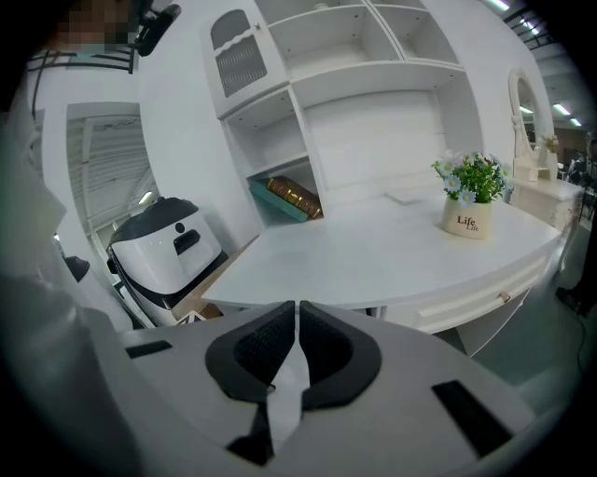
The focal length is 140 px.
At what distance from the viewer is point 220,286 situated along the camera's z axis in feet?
1.040

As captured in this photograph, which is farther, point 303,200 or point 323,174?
point 323,174

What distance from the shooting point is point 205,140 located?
0.695 m

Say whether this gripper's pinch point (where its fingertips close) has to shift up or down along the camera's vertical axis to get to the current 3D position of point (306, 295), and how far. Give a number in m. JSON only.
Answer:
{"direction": "down", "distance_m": 0.049}

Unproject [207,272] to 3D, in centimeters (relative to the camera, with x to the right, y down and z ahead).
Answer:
(-49.9, 20.1, 67.4)

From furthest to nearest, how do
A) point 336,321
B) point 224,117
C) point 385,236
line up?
point 224,117 > point 385,236 > point 336,321

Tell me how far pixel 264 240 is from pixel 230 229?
57.3 centimetres

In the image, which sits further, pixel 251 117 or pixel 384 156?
pixel 384 156

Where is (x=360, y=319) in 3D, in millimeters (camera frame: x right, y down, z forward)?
(35, 48, 70)

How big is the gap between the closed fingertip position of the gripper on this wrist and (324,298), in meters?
0.123

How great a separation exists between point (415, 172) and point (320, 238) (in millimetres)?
624

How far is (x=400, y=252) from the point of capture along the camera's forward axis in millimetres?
246

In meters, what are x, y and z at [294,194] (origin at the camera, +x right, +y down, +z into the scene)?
(-0.020, -0.148, 0.496)

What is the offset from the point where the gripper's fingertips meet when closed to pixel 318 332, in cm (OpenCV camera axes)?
(1.8, 0.5, -3.2)

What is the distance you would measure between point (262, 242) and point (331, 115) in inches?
25.35

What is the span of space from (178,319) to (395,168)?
106.6cm

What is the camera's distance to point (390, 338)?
5.1 cm

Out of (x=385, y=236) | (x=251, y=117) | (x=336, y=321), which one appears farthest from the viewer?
(x=251, y=117)

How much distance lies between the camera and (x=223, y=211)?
89.2 centimetres

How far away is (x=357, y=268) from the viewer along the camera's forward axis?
0.247m

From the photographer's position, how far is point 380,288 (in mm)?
192

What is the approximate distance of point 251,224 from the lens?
88.7 centimetres

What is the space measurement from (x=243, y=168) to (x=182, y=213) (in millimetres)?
424

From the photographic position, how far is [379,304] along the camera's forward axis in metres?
0.179

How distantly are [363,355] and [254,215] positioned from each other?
1.900 ft

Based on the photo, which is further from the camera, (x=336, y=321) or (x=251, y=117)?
(x=251, y=117)

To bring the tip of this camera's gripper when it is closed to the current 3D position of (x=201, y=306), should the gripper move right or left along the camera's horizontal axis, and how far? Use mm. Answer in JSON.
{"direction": "left", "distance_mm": 314}
